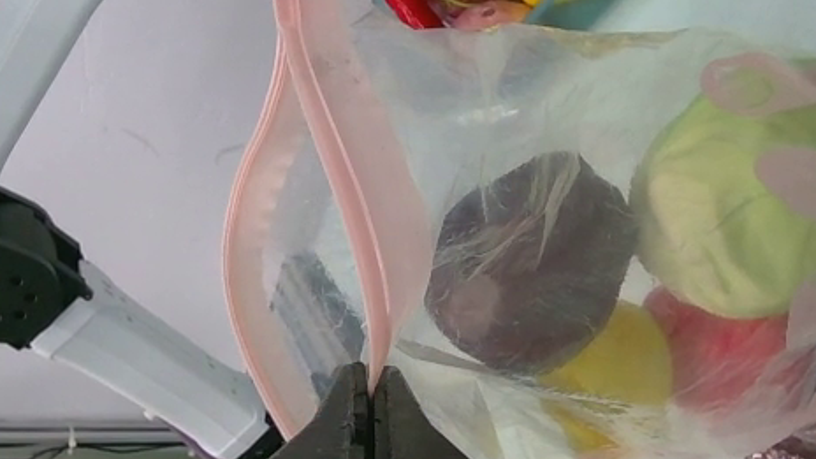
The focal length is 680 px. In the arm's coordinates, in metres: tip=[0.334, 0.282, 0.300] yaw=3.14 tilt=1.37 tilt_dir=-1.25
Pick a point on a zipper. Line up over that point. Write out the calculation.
Zipper: pixel (340, 153)
Where the gripper would land: (766, 404)
Error right in the picture ≈ 0.010 m (measured parallel to the ground, though from here the point appears left of the landing spot)
Error up in the picture ≈ 0.042 m
Picture right, in the arm's axes = (cos(yaw), sin(yaw)) = (cos(3.14), sin(3.14)) = (-1.000, 0.002)
Picture up, in the arm's axes = (-sin(yaw), cos(yaw)) = (-0.002, -1.000)
Move = error right * picture right + error up * picture up = 0.010 * (-1.000, 0.002) + 0.042 * (-0.002, -1.000) = (-0.010, -0.042) m
New position = tip + move = (0.334, 0.282) + (-0.010, -0.042) = (0.324, 0.240) m
Distance to move = sqrt((-0.010)^2 + (-0.042)^2) = 0.043 m
Already lined up (within 0.02 m)? 0.043 >= 0.02, so no
